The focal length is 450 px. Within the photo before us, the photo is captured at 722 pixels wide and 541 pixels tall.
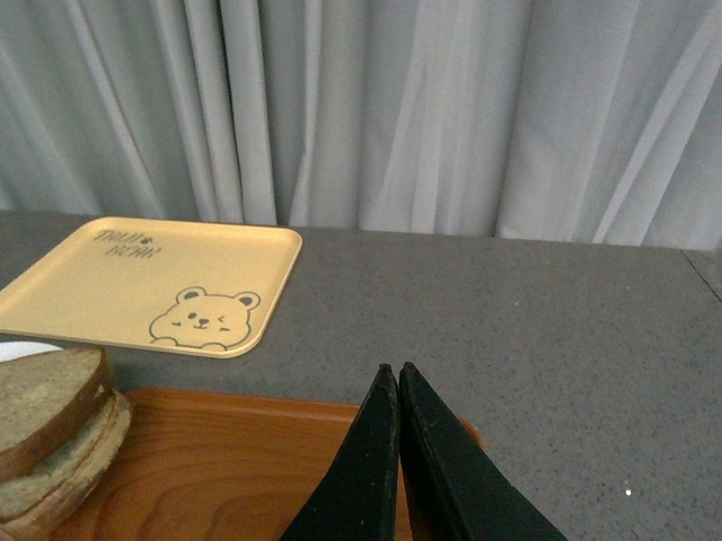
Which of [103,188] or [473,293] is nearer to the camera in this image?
[473,293]

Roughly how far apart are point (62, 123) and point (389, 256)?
0.469m

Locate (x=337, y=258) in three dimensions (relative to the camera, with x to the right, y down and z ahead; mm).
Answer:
(-30, -22, 564)

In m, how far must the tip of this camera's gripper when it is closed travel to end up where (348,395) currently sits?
0.304

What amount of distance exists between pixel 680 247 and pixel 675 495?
367 millimetres

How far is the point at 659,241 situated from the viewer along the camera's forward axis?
1.874 feet

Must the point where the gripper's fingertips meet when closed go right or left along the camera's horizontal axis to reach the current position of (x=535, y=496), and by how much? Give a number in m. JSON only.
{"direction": "right", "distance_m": 0.116}

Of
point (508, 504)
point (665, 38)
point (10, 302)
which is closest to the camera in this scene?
point (508, 504)

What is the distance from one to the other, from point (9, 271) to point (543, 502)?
632 mm

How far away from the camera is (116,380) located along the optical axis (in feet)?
1.334

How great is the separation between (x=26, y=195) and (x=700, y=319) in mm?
906

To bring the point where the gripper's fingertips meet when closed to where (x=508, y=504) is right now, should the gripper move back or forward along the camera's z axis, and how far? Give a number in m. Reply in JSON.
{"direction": "back", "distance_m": 0.039}

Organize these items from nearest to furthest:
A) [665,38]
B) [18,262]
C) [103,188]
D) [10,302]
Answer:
1. [665,38]
2. [10,302]
3. [18,262]
4. [103,188]

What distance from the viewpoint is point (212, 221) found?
0.631m

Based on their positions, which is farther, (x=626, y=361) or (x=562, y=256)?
(x=562, y=256)

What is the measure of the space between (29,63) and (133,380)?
429mm

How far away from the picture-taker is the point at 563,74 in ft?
1.471

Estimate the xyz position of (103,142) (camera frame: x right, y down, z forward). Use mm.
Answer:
(-348, -180, 599)

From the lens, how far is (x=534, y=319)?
47.1 centimetres

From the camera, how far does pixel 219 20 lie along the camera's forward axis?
1.594 ft

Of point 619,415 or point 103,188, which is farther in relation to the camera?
point 103,188

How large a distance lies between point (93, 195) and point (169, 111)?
205mm

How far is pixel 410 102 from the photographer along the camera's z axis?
0.485 meters

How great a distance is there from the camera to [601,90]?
44.2 cm

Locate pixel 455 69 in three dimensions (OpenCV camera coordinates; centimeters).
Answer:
(10.0, -22.1, 47.7)

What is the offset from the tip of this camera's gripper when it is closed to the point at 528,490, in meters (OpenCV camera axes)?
(0.113, 0.133, 0.222)

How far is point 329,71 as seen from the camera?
50.1 centimetres
